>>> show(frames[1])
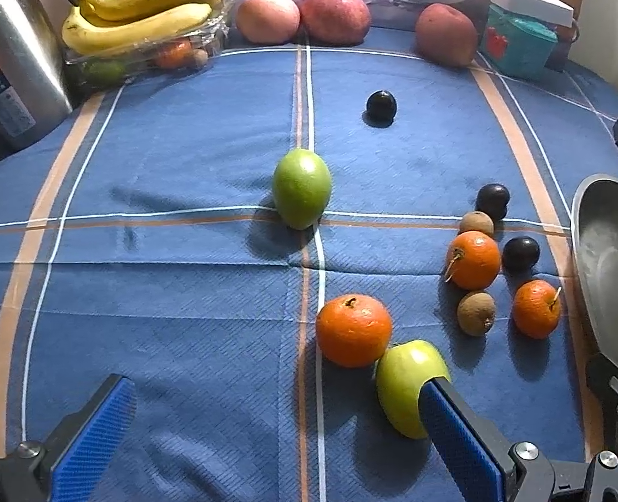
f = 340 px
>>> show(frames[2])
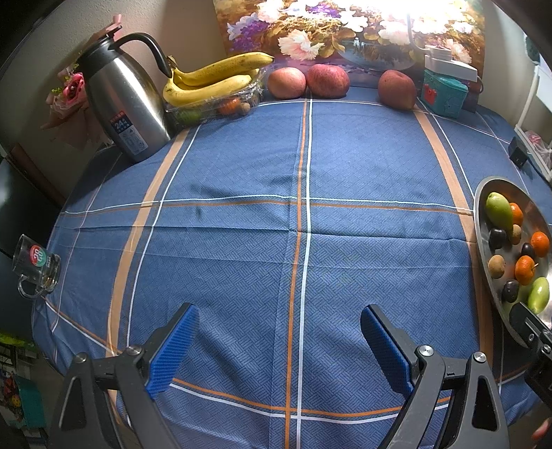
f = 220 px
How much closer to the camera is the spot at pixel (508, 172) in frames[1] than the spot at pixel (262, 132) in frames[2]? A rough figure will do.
5 cm
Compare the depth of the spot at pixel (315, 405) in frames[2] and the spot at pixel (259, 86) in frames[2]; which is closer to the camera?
the spot at pixel (315, 405) in frames[2]
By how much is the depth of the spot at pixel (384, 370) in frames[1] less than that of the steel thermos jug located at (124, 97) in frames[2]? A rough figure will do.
9 cm
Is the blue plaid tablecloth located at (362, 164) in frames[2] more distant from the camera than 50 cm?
no
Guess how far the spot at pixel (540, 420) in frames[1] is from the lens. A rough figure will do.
roughly 16 cm
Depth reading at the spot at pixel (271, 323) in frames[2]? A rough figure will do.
roughly 17 cm
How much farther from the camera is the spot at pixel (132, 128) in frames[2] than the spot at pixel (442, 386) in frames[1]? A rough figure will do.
19 cm
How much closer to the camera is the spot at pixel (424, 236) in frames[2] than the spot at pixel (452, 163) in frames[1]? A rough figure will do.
7 cm
